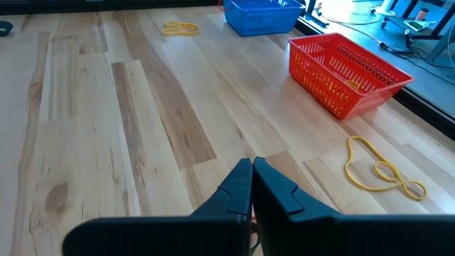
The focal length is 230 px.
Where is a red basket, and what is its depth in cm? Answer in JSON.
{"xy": [328, 80], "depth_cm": 31.5}
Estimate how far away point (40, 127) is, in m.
0.259
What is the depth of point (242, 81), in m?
0.367
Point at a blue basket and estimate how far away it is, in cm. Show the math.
Position in the image: (257, 17)
Edge pixels: (225, 18), (297, 18)
Span in pixels = 297 - 225 = 72 px
Actual span ≈ 15.5 cm
Depth = focal length × actual span / span in pixels = 230 × 15.5 / 72 = 49.5 cm
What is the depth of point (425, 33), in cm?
272.5
